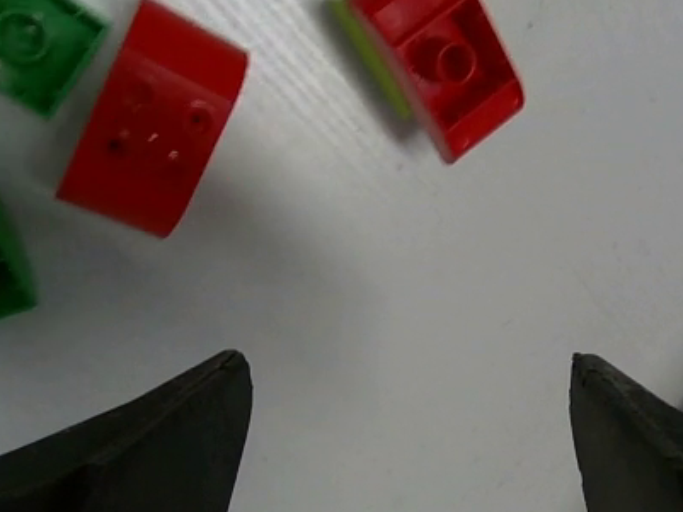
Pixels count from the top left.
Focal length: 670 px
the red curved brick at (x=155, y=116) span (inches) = 2.3
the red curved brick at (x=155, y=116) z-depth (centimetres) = 17.8
